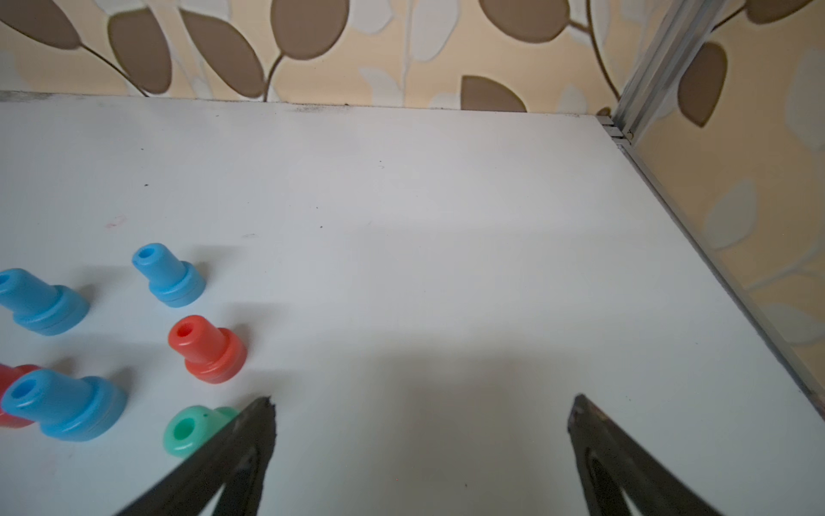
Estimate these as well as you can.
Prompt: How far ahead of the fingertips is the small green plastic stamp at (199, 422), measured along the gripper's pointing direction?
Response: About 14 millimeters

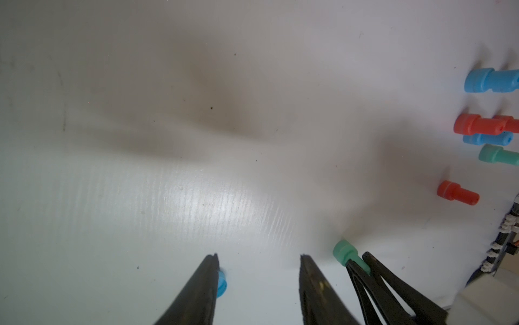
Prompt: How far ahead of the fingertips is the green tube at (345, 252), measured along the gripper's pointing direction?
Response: About 91 millimeters

